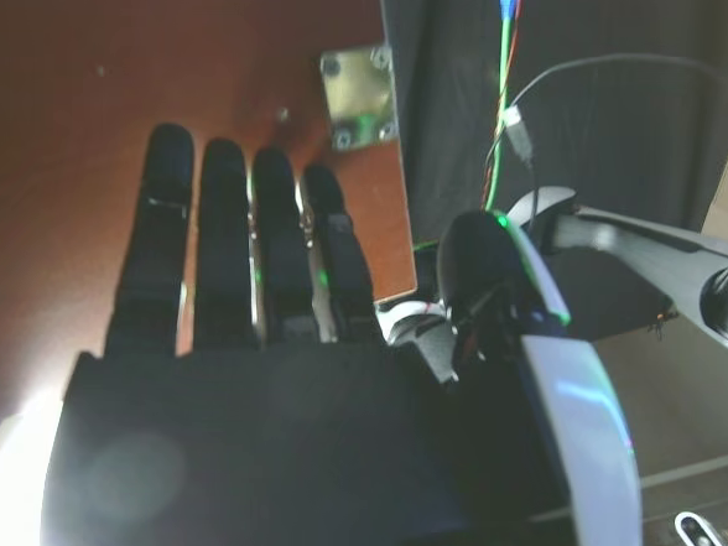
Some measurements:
### What's the z-distance of the surface at (587, 256) from the camera? A rough figure will do. Answer in a sentence.
The depth is 1.05 m.

### Range to the surface at (555, 46)? A rough figure will do. Answer in a sentence.
Its depth is about 0.76 m.

### How far into the scene is the surface at (712, 29), counting from the camera? A rough figure will do. Answer in a sentence.
I'd estimate 0.83 m.

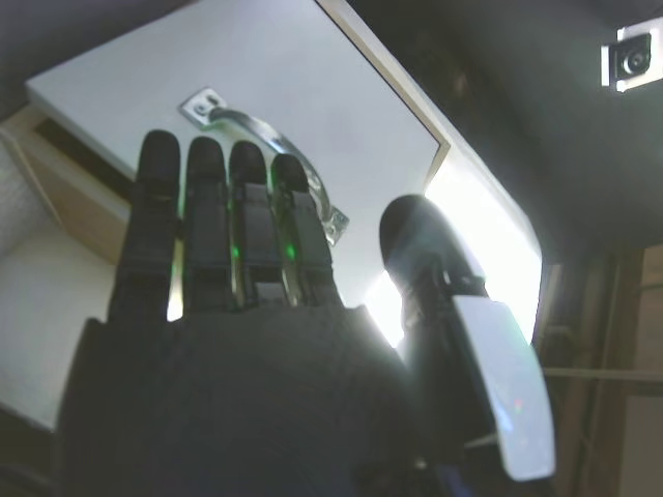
### What's the z-distance of the surface at (351, 187) from the camera? A rough figure will do. Answer in a sentence.
The depth is 0.31 m.

### Range to the surface at (364, 135)? A rough figure will do. Answer in a sentence.
Its depth is about 0.33 m.

### How far into the scene is the surface at (461, 176), counting from the camera? A rough figure will do. Answer in a sentence.
I'd estimate 0.72 m.

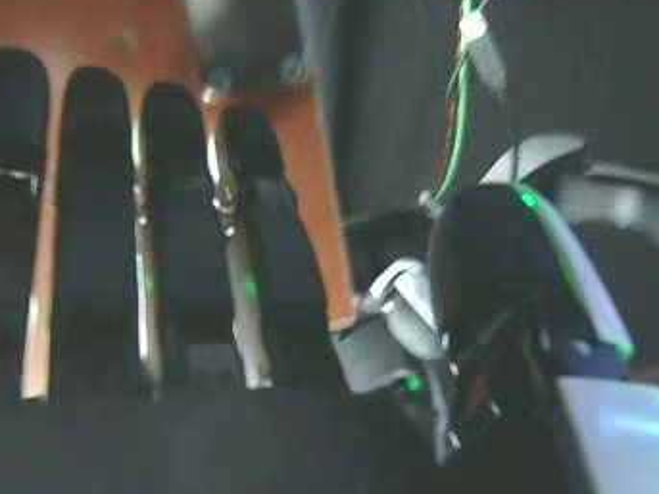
### What's the z-distance of the surface at (596, 114) from the camera? A rough figure will do. Answer in a sentence.
The depth is 0.97 m.

### Range to the surface at (590, 204)? A rough figure will do. Answer in a sentence.
Its depth is about 0.57 m.

### How far into the scene is the surface at (650, 131), counting from the camera? A rough figure will do. Answer in a sentence.
I'd estimate 1.02 m.

